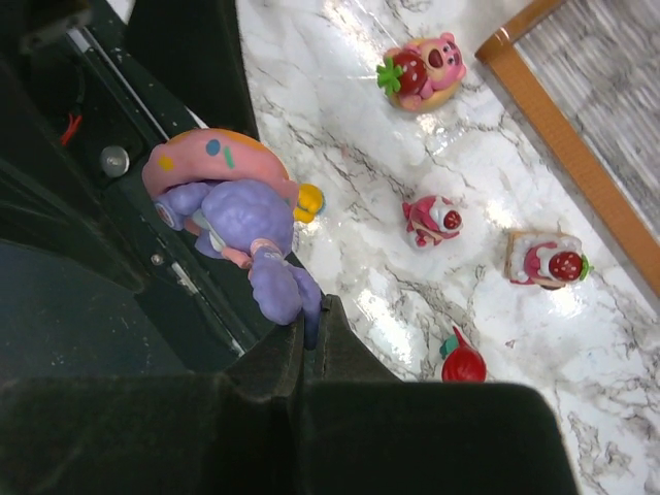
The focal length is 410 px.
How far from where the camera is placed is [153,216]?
390 mm

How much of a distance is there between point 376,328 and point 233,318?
0.138 metres

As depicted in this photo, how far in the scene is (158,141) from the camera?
15.02 inches

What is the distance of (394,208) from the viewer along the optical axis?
351 mm

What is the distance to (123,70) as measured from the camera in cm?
37.7

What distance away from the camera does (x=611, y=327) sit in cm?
33.4

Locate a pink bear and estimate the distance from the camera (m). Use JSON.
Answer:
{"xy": [423, 70], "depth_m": 0.286}

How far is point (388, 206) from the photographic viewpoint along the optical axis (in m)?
0.352

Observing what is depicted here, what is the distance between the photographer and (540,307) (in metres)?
0.341

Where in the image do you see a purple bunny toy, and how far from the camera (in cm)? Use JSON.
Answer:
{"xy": [242, 221], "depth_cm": 13.3}

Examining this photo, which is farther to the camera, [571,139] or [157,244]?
[157,244]

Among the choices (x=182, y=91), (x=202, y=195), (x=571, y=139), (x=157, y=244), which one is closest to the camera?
(x=202, y=195)

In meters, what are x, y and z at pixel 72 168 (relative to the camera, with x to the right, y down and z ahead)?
(-0.072, -0.022, 0.110)

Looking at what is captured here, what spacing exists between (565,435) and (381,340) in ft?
0.595

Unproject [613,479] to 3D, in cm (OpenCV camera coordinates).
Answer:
(24.6, 20.1, 35.2)

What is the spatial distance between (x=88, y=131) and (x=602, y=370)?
51.6cm

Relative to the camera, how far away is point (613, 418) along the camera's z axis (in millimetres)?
344

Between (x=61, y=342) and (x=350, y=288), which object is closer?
(x=350, y=288)

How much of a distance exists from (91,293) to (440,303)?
0.349 metres
